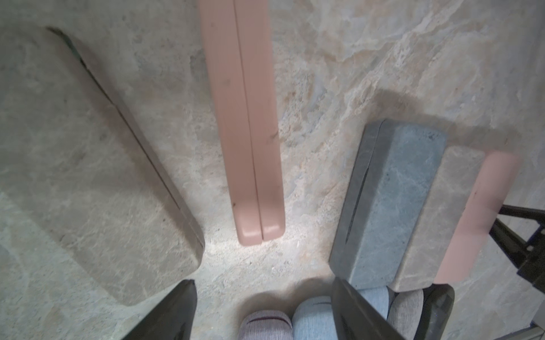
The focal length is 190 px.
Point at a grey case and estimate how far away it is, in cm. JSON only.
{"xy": [402, 149], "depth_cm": 16.7}
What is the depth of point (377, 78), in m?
0.175
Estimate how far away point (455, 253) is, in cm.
24.8
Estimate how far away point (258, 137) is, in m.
0.093
